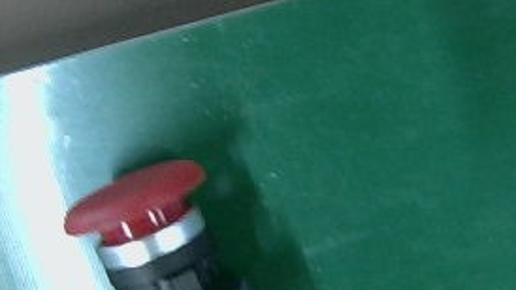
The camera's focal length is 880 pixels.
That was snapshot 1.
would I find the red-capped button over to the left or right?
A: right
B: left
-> B
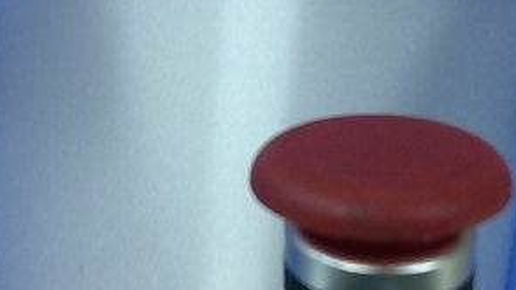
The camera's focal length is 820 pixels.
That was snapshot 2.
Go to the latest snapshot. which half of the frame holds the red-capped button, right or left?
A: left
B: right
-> B
